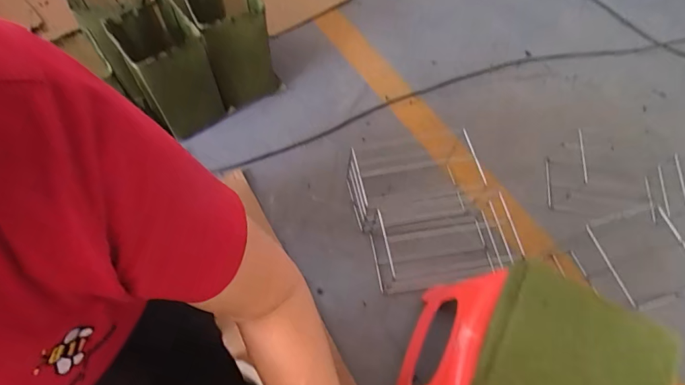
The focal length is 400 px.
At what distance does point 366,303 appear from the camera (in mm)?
810

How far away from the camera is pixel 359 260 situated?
0.845 metres

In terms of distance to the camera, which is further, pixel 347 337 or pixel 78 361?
pixel 347 337

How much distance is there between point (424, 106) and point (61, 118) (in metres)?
0.940

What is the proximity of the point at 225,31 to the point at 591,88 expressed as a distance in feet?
3.436

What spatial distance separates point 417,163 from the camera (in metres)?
0.870

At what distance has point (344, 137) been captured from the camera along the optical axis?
0.979m

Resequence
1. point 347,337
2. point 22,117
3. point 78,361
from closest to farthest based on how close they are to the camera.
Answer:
point 22,117 → point 78,361 → point 347,337

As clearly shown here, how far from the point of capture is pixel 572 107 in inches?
35.24

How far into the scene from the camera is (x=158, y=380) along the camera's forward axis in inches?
15.51

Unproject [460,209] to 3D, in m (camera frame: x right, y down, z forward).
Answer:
(0.263, 0.039, 0.896)

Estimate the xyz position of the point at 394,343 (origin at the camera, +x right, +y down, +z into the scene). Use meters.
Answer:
(0.100, 0.293, 0.775)

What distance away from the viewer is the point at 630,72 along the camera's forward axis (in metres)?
1.160

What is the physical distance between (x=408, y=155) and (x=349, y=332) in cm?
38.6

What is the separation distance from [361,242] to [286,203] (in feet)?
0.634

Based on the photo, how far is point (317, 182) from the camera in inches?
36.12

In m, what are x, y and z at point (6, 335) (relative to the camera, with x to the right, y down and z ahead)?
(-0.164, 0.070, 0.196)

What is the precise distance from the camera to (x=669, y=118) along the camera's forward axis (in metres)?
1.056

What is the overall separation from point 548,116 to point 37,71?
963 mm

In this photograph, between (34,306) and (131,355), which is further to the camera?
(131,355)

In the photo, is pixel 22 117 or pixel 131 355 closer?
pixel 22 117

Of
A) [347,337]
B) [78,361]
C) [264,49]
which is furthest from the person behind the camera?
[264,49]

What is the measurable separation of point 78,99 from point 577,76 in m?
1.331
